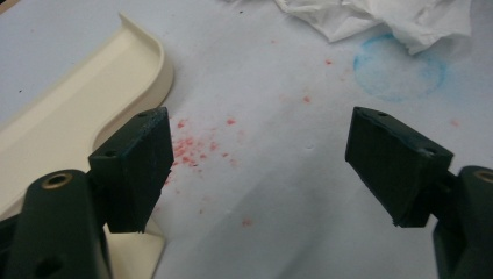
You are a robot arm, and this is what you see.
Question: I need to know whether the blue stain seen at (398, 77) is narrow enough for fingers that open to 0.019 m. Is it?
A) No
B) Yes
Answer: A

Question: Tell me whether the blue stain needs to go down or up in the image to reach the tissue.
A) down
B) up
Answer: B

